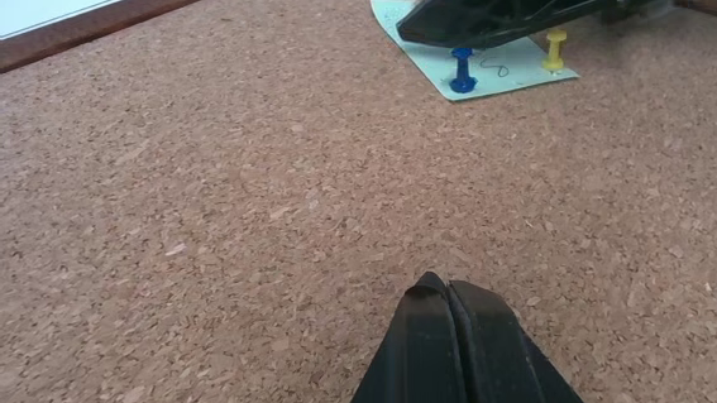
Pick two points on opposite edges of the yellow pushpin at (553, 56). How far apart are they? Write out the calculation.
True size ≈ 1.4 cm
Edges: (552, 72), (556, 29)
Size in pixels = √((556 - 552)² + (72 - 29)²) = 43 px
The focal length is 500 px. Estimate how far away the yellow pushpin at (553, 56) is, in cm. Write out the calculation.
Depth = focal length × true size / size in pixels = 500 × 1.4 / 43 = 16.3 cm
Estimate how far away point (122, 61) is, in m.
0.170
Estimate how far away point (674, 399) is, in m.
0.096
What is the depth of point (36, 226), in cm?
11.8
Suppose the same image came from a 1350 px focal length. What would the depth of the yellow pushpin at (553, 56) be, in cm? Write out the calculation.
Depth = focal length × true size / size in pixels = 1350 × 1.4 / 43 = 44.0 cm
